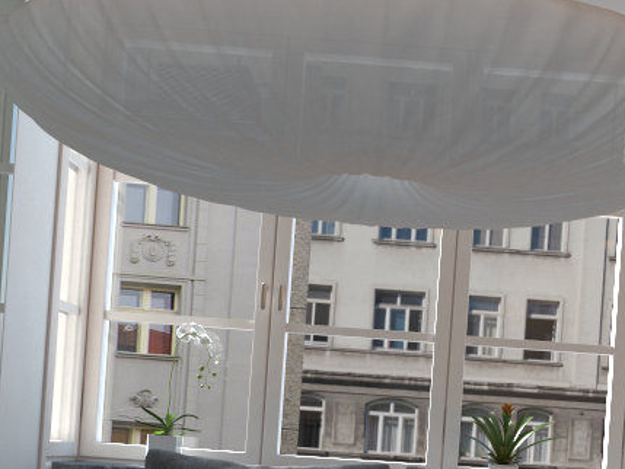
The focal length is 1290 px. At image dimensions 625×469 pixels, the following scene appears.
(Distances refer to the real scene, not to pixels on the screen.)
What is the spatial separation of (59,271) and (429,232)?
5711 cm

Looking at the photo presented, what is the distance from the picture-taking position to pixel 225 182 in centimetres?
261

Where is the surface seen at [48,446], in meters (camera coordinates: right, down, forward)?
(-0.92, 0.74, 4.55)

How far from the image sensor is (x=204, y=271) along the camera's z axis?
63.2 m

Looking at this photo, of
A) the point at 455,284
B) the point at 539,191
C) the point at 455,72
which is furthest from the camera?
the point at 455,284

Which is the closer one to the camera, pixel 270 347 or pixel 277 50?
pixel 277 50

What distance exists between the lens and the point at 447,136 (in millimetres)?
2171

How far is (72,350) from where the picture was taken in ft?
65.6

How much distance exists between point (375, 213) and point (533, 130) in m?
0.73

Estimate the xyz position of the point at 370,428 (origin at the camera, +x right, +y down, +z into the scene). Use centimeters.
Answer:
(269, 911, 6051)

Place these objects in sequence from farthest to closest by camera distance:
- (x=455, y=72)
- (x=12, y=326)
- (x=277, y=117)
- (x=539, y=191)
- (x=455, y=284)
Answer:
(x=455, y=284) → (x=12, y=326) → (x=539, y=191) → (x=277, y=117) → (x=455, y=72)

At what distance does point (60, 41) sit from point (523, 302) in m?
58.0

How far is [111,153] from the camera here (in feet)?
8.55

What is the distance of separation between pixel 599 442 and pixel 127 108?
5656cm

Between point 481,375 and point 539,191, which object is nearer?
point 539,191

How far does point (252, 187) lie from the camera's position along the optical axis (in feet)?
8.69

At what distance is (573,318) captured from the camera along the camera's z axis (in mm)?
58189

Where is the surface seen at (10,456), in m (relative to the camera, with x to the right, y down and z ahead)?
(-0.96, 0.71, 4.16)

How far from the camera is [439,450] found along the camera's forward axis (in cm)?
483

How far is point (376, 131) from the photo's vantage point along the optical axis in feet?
7.12

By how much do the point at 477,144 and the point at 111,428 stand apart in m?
62.2

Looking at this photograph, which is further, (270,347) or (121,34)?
(270,347)

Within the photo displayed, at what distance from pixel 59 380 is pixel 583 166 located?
30955 mm
